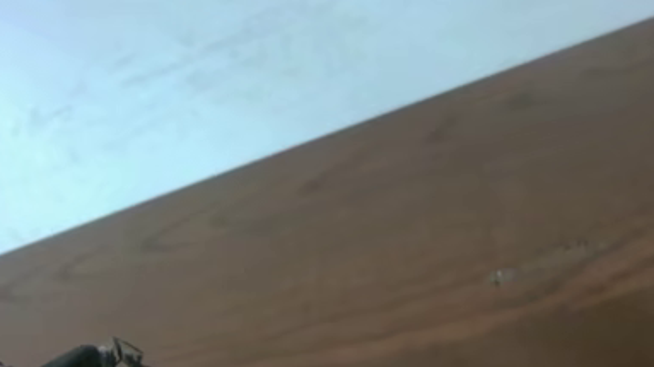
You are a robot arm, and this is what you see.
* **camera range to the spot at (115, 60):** 62.1cm
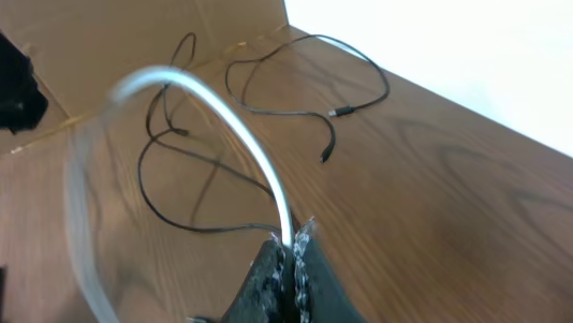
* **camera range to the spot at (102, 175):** 64.3cm
